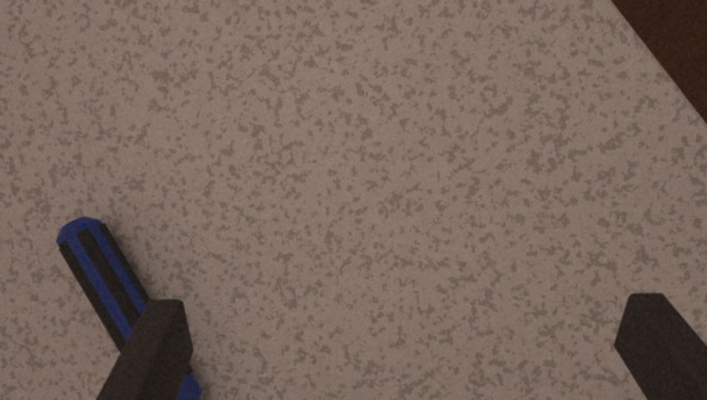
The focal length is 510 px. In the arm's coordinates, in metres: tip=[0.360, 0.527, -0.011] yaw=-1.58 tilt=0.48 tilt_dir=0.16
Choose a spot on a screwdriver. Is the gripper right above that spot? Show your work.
Screwdriver: at (110, 284)
Where the gripper would land: (402, 274)
Offset right in the picture ≈ -0.091 m
Offset up in the picture ≈ -0.001 m
Picture right, in the arm's axes = (cos(yaw), sin(yaw)) = (cos(-1.58), sin(-1.58)) = (-0.009, -1.000)
Picture up, in the arm's axes = (-sin(yaw), cos(yaw)) = (1.000, -0.009)
Move = offset right * picture right + offset up * picture up = -0.091 * (-0.009, -1.000) + (-0.001) * (1.000, -0.009) = (0.000, 0.091) m
Goal = tip + move = (0.360, 0.527) + (0.000, 0.091) = (0.360, 0.618) m
Length of the move = sqrt(0.000^2 + 0.091^2) = 0.091 m
Lined up (within 0.02 m)? 0.091 >= 0.02, so no
